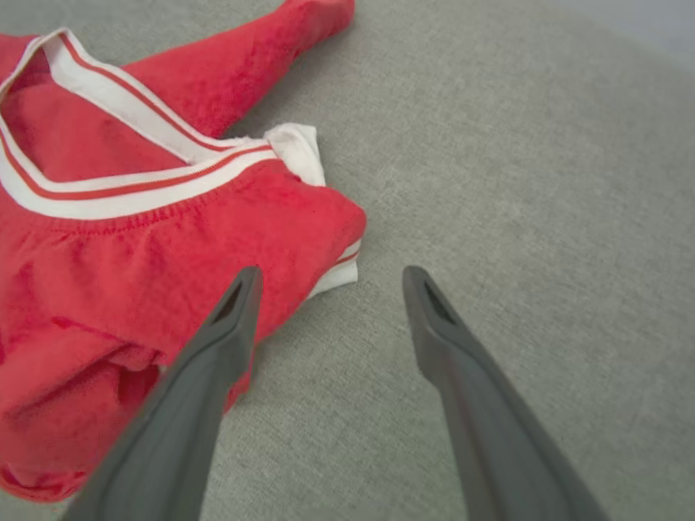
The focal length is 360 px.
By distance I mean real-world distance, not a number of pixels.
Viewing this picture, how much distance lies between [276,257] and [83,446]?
0.291 ft

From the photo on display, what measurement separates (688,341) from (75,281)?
27.4 cm

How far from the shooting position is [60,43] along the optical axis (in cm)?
16.7

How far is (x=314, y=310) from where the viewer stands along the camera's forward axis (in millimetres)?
168

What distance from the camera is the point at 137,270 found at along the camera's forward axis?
0.118 metres

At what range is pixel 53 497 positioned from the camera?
5.08 inches

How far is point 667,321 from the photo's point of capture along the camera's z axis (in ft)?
0.591

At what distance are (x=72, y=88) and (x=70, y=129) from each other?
0.028 meters

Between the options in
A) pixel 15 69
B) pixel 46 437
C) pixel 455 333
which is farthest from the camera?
pixel 15 69

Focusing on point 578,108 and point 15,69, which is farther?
point 578,108

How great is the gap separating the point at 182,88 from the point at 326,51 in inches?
3.80

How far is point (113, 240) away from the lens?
124 mm

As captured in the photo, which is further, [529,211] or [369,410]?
[529,211]

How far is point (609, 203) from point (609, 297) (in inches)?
2.11

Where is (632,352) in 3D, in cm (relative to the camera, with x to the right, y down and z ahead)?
(13.7, 4.5, 17.4)

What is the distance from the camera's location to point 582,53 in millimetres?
234

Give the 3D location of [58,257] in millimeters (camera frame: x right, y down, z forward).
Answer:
(-104, -1, 120)

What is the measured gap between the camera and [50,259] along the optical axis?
12.0 cm

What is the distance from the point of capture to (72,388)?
108mm

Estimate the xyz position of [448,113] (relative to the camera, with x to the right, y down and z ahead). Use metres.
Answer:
(0.058, -0.085, 0.205)

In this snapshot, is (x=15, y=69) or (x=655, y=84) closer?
(x=15, y=69)

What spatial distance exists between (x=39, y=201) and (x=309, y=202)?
109mm

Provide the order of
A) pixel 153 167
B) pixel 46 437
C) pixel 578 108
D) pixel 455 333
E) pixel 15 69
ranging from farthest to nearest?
pixel 578 108, pixel 15 69, pixel 153 167, pixel 46 437, pixel 455 333
